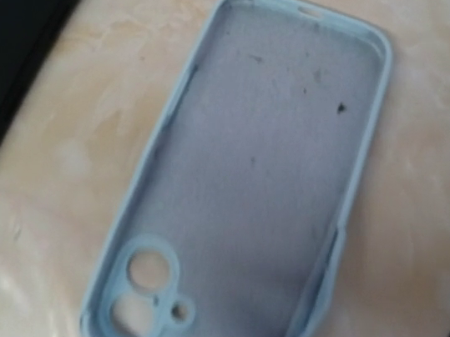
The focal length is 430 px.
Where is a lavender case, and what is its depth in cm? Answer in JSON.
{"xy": [240, 194], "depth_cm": 15.7}
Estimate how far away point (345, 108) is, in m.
0.167
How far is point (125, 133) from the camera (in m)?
0.166
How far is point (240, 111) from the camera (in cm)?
16.7
